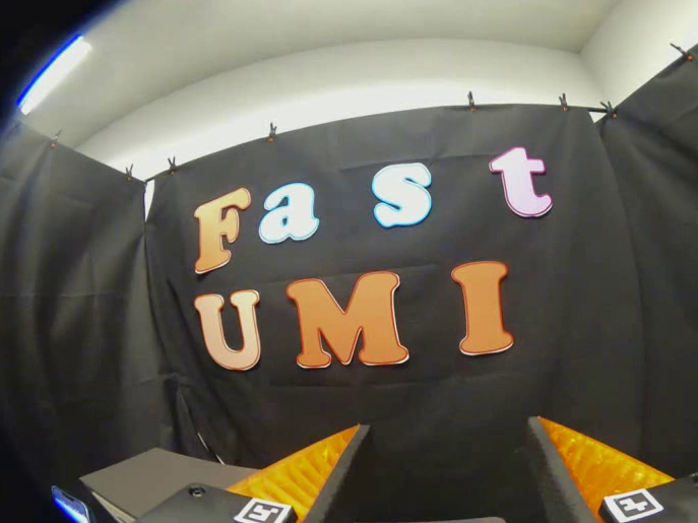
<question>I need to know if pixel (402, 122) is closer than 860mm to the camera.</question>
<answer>No.</answer>
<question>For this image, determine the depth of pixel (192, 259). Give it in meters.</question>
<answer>1.334m or so.</answer>
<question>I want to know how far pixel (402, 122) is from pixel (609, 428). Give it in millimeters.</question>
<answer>Just about 1445mm.</answer>
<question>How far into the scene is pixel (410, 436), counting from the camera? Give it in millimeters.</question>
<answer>Maybe 875mm.</answer>
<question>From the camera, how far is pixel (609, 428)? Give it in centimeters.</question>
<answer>The camera is 66.0cm from pixel (609, 428).</answer>
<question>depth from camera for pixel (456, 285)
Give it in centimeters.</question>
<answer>The depth is 93.0cm.</answer>
